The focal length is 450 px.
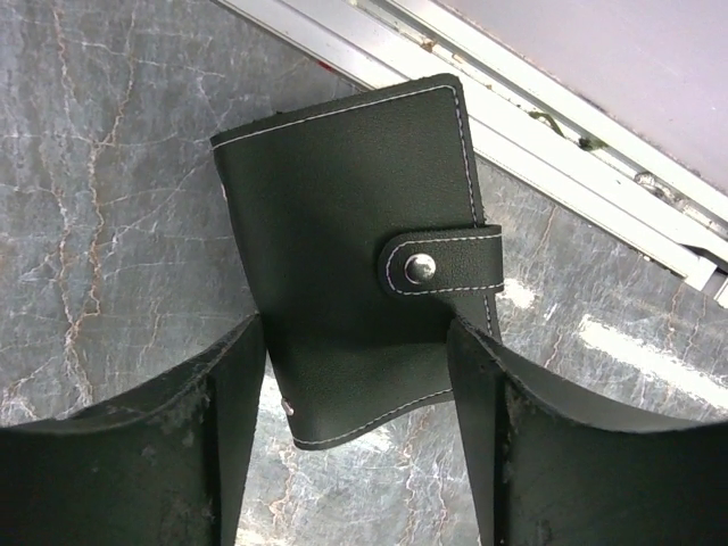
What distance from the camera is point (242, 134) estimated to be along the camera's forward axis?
0.400 feet

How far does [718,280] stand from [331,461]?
184 millimetres

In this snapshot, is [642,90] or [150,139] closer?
[150,139]

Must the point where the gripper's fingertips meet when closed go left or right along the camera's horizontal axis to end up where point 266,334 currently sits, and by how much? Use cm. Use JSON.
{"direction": "left", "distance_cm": 2.8}

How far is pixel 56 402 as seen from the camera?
15.2cm

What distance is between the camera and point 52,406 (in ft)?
0.499

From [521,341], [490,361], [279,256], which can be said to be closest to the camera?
[490,361]

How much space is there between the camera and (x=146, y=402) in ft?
0.267

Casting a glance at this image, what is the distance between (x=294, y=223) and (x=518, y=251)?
0.273ft

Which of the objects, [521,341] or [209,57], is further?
[521,341]

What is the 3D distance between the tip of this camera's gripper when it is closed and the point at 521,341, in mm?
66

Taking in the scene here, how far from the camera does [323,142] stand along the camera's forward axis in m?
0.123

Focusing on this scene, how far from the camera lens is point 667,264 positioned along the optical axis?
0.623 feet

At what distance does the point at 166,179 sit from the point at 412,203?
7.8 cm

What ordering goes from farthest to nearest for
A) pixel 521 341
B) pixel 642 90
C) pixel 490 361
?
pixel 642 90, pixel 521 341, pixel 490 361

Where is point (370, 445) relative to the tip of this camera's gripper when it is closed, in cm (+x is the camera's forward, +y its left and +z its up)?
(2.2, -0.5, -4.8)

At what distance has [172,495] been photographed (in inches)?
2.93

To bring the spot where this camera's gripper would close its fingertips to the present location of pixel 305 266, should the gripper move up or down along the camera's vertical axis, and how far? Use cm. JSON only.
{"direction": "up", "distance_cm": 2.0}

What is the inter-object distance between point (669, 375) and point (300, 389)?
0.497 feet

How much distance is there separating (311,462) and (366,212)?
101 mm

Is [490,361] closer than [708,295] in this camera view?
Yes

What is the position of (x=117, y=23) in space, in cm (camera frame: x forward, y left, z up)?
(12.9, 7.2, 7.4)

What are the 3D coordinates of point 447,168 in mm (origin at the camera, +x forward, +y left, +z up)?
(129, -25, 31)

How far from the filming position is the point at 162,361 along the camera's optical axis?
0.503 feet

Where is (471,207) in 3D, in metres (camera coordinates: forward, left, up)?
(0.133, -0.033, 0.020)

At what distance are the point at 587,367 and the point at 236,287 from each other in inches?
5.45

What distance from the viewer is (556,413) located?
2.83 inches
